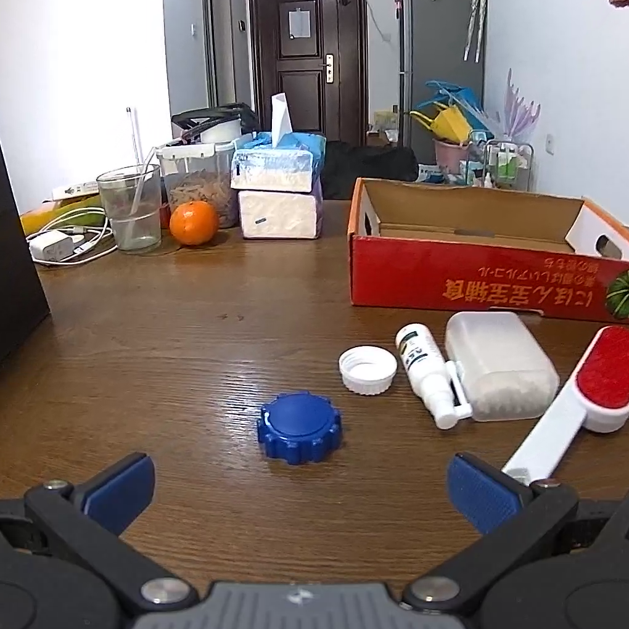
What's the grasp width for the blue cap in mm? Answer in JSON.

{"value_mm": 52}

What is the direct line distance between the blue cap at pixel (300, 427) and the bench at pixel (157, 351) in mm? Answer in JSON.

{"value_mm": 168}

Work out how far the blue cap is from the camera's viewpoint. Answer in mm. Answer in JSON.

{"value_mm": 278}

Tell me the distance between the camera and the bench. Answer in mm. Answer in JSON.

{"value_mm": 383}

